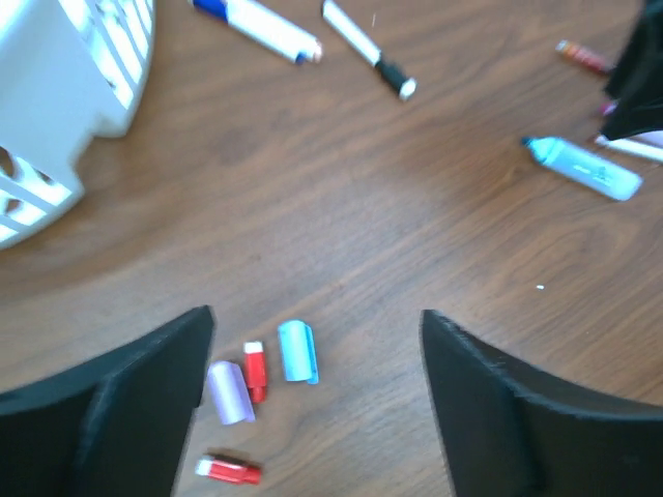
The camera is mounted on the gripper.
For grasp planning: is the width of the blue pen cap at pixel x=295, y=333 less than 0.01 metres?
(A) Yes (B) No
B
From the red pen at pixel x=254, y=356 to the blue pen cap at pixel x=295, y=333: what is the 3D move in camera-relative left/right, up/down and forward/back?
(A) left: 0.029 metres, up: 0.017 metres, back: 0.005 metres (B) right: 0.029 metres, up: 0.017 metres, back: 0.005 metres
B
